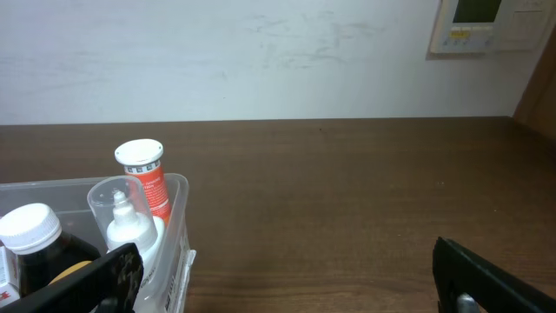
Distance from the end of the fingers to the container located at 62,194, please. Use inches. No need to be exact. 10 inches
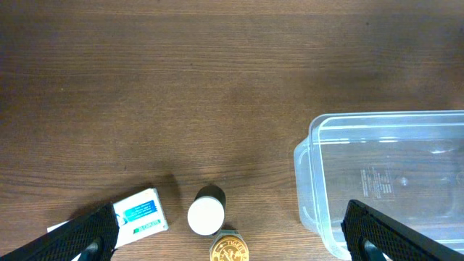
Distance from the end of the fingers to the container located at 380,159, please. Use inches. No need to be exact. 12 inches
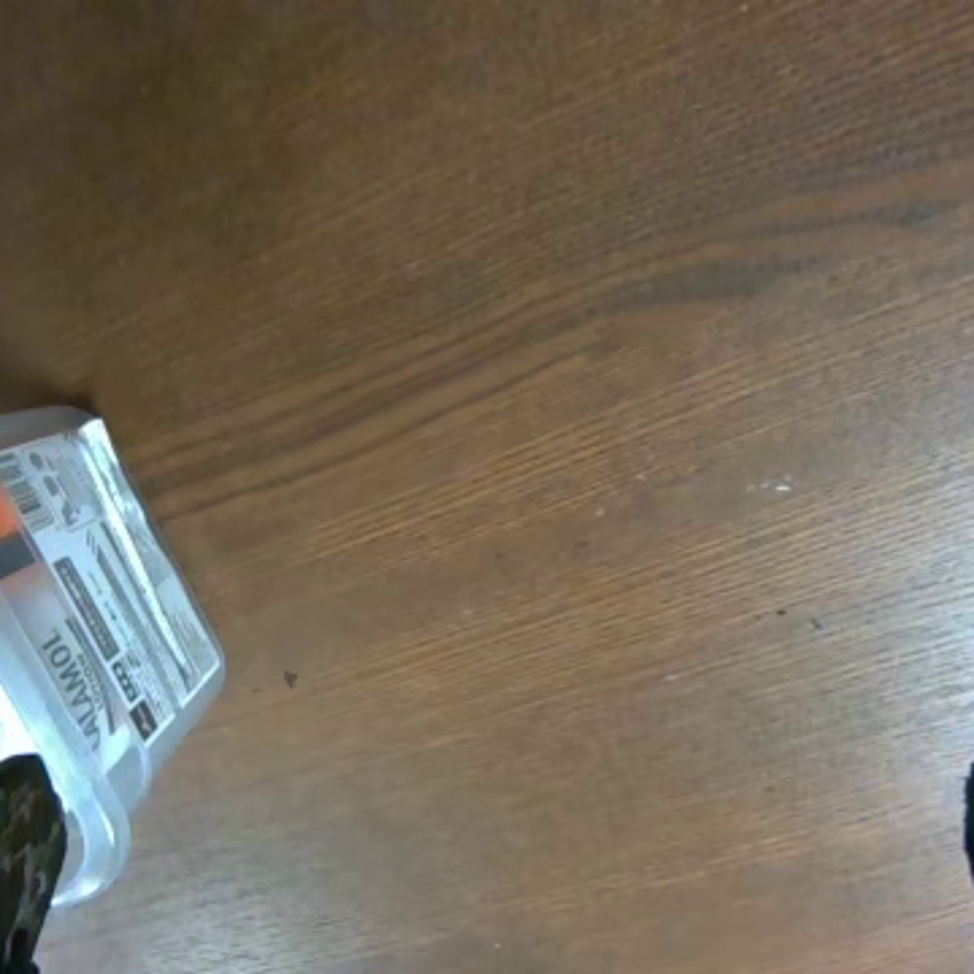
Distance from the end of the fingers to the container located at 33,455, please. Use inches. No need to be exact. 8 inches
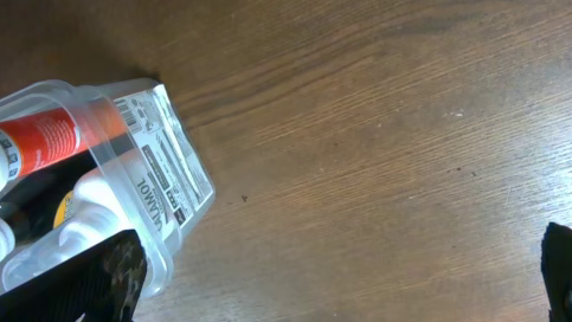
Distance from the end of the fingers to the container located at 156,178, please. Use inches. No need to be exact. 7 inches
